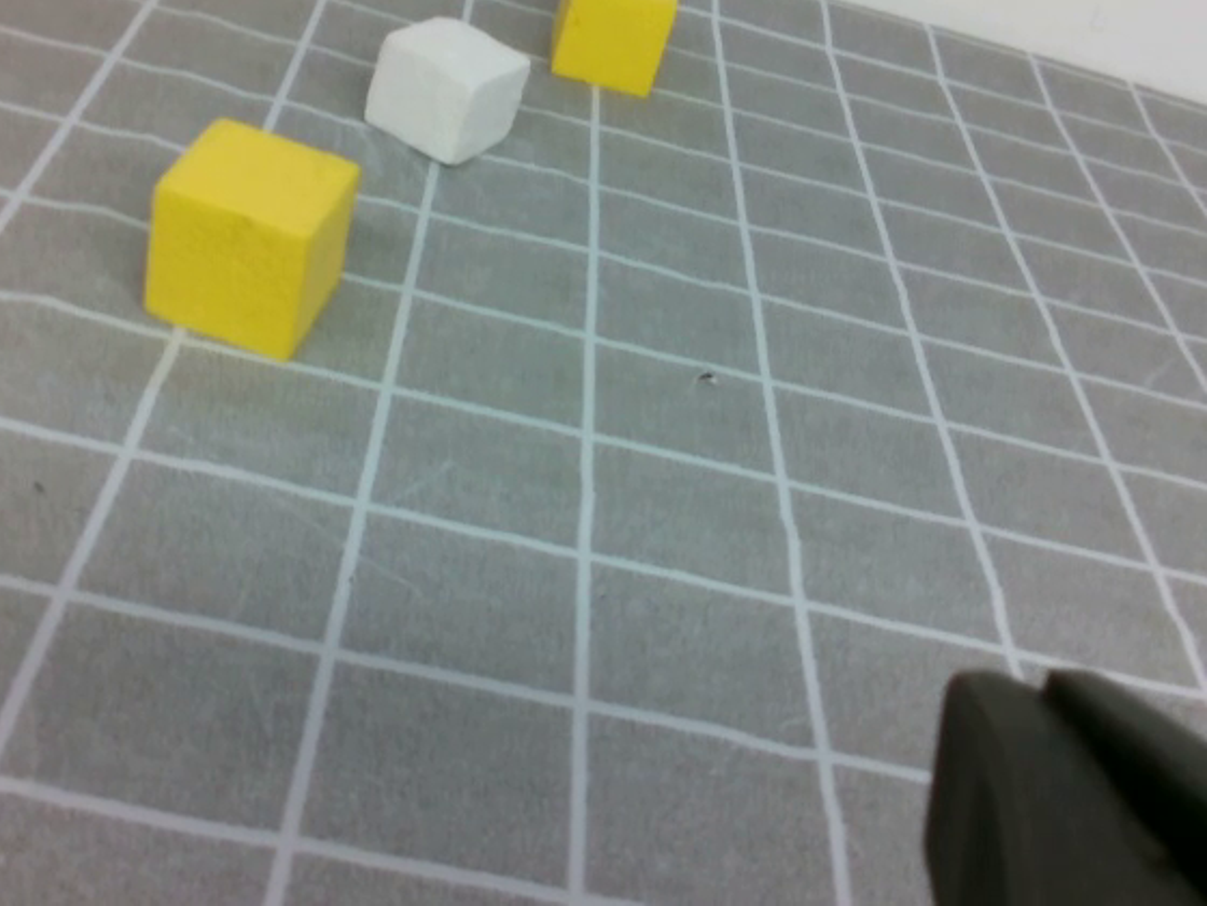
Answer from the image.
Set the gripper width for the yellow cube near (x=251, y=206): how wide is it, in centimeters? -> Looks like 4.6 cm.
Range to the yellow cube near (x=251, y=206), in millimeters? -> Somewhere near 278 mm.
